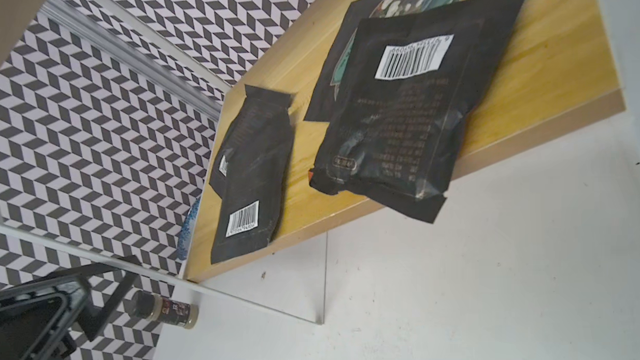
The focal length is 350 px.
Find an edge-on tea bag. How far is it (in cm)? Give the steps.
Location: (423, 60)
Endpoints: (372, 198), (444, 5)
Apparent size = √((444 - 372)² + (198 - 5)²) = 206 px
True size ≈ 8.4 cm
Distance = focal length × true size / apparent size = 350 × 8.4 / 206 = 14.3 cm
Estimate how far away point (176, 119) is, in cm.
80.7
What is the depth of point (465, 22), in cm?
13.4
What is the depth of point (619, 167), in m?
0.22
